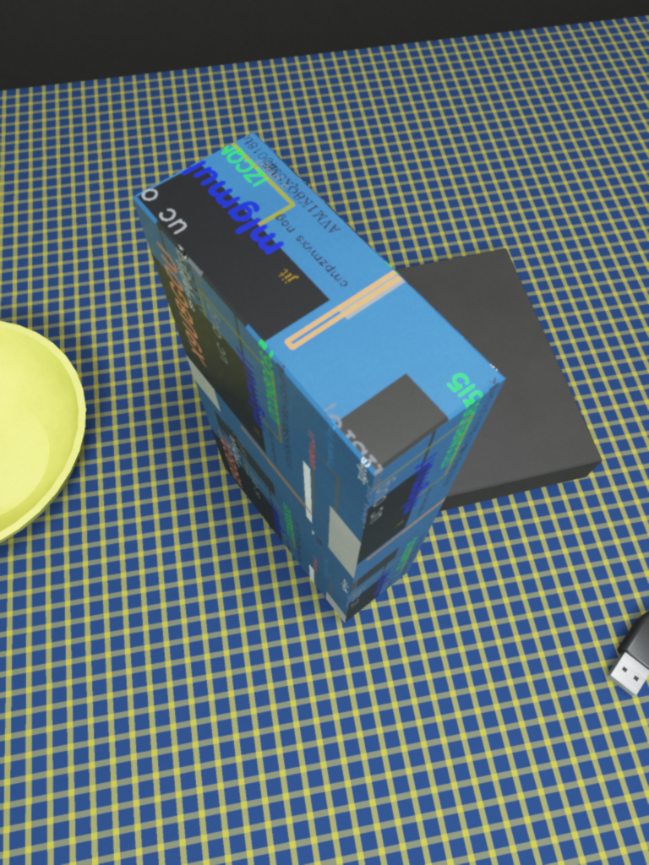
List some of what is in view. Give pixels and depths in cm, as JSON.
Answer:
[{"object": "USB stick", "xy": [633, 657], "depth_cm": 27.6}]

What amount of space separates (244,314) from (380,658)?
18.6 cm

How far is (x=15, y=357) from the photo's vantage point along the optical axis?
12.55 inches

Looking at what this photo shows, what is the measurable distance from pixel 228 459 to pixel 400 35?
467mm

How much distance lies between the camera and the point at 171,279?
6.98 inches

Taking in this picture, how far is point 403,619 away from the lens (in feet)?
0.948

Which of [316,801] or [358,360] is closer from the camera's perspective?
[358,360]

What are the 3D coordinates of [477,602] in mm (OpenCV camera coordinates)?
(67, 74, 292)

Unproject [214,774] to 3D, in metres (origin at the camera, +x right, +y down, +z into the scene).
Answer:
(-0.043, 0.134, 0.263)

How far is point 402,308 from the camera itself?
147 millimetres

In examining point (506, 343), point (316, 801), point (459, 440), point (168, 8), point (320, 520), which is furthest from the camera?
point (168, 8)

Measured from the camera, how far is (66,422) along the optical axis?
31.2 cm

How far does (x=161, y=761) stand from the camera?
0.870 feet

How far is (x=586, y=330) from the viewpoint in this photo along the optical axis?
352mm

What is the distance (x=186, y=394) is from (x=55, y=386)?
2.39 inches

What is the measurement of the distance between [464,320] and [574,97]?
0.682 feet

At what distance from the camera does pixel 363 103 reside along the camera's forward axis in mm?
424

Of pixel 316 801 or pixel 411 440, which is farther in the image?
pixel 316 801
